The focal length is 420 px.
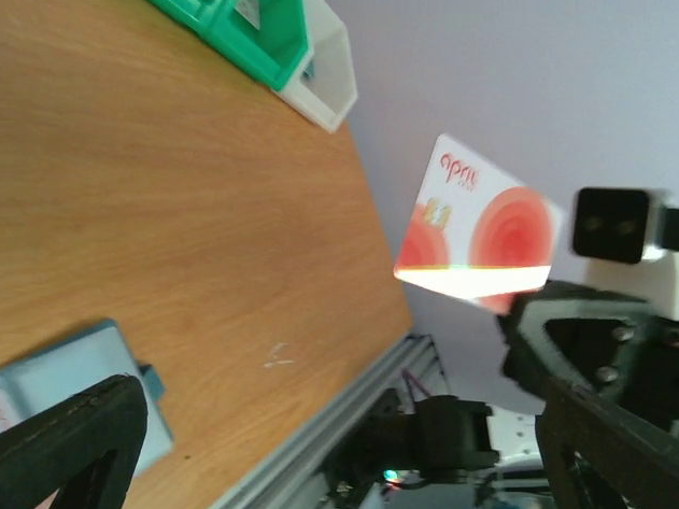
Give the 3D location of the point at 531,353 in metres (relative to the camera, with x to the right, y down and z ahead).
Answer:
(0.084, 0.044, 0.185)

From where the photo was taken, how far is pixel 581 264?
0.66m

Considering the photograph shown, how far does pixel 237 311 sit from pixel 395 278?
391 mm

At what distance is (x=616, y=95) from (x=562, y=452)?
68.2 centimetres

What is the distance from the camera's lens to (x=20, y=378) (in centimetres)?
24.3

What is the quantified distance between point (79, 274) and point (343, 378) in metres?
0.33

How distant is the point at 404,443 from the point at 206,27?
502 millimetres

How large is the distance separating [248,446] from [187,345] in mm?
108

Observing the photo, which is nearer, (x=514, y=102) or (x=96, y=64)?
(x=96, y=64)

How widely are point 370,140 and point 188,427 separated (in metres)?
0.59

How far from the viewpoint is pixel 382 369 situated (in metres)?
0.62

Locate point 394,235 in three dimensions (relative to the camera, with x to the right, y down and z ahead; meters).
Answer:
(0.102, -0.036, 0.783)

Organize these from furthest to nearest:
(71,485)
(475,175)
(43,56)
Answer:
(43,56)
(475,175)
(71,485)

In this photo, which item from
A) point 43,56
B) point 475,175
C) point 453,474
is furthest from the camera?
point 453,474

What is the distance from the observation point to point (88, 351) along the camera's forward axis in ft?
0.89

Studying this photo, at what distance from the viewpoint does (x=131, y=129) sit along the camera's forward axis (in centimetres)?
36.7

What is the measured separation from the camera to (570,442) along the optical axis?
0.08 meters

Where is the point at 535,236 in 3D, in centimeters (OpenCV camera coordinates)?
(8.3, -0.8, 17.9)

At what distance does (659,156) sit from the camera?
1.926 ft

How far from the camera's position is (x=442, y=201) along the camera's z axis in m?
0.15

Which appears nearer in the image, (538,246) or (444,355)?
(538,246)

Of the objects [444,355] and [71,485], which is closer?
[71,485]

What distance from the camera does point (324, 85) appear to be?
0.66 meters
